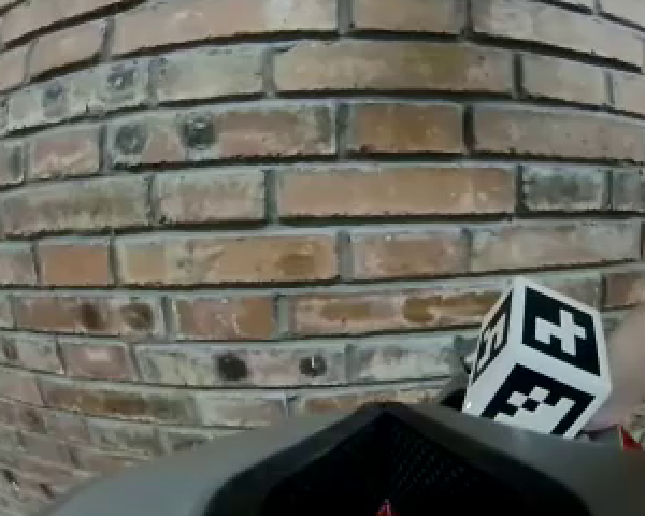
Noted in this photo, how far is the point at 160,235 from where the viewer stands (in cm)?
31.8

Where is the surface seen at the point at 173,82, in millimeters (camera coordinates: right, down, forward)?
(-149, -168, 286)

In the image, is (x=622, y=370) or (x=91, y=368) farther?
(x=91, y=368)

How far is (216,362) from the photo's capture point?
34.4 cm

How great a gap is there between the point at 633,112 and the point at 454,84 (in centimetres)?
23.0

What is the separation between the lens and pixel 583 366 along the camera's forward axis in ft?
0.438

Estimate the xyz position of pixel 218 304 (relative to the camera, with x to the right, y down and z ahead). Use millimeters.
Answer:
(-107, 47, 329)

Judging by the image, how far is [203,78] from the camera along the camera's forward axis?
0.929 ft

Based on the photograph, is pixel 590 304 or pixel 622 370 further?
pixel 590 304

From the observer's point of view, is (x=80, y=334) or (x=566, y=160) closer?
(x=566, y=160)

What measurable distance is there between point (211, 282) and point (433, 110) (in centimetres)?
27.3

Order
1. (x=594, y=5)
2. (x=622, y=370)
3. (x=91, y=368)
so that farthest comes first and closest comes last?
(x=91, y=368) > (x=594, y=5) > (x=622, y=370)

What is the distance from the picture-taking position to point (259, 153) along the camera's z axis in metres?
0.294

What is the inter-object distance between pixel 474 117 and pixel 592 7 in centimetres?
21.7

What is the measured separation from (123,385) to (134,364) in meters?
0.041

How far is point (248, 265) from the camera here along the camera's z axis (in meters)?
0.318

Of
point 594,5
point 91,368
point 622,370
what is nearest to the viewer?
point 622,370

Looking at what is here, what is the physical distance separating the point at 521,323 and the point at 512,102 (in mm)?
235

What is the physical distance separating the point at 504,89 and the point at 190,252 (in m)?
0.351

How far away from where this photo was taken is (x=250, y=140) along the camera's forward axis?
29.3 cm

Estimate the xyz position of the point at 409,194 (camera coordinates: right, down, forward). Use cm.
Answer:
(8.1, -6.0, 29.4)

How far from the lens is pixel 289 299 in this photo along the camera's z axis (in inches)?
12.72

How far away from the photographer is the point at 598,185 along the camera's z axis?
0.275 meters
